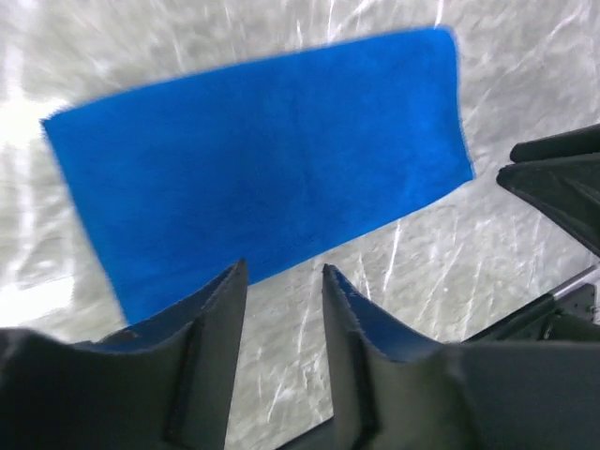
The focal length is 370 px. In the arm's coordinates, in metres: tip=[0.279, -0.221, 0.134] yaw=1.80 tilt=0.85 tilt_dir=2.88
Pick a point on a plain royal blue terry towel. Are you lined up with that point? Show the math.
Plain royal blue terry towel: pixel (267, 161)
Spot straight below the gripper: (210, 228)
Offset right in the image ≈ 0.042 m
Offset up in the image ≈ 0.047 m
Image right, in the arm's axes = (cos(yaw), sin(yaw)) = (cos(1.80), sin(1.80)) = (-0.227, 0.974)
Image up, in the arm's axes = (-sin(yaw), cos(yaw)) = (-0.974, -0.227)
Move = offset right × image right + offset up × image up = 0.042 × (-0.227, 0.974) + 0.047 × (-0.974, -0.227) = (-0.055, 0.030) m
Target = tip + move = (0.279, -0.221) + (-0.055, 0.030) = (0.224, -0.191) m
Distance to move = √((-0.055)² + 0.030²) = 0.063 m
Lined up (within 0.02 m)? 0.063 ≥ 0.02, so no
